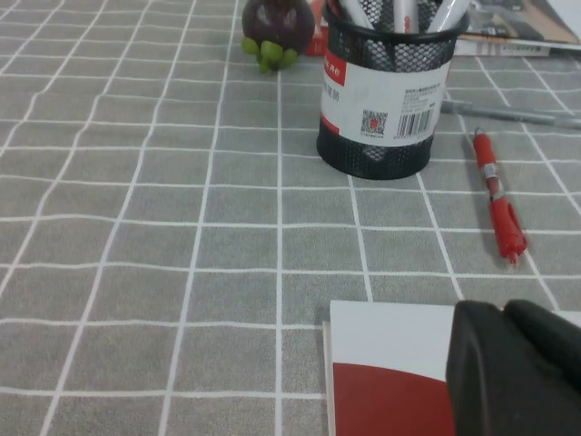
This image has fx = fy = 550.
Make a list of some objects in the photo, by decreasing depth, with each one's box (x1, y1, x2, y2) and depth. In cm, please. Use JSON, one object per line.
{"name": "magazine", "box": [461, 0, 581, 50], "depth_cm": 55.1}
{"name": "purple mangosteen", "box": [241, 0, 315, 73], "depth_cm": 48.3}
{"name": "gray metal rod", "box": [441, 100, 581, 130], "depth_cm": 44.7}
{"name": "black mesh pen holder", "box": [317, 0, 469, 180], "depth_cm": 32.0}
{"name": "red pen", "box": [473, 128, 527, 264], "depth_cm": 31.7}
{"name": "red and white book", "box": [323, 301, 454, 436], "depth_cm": 25.7}

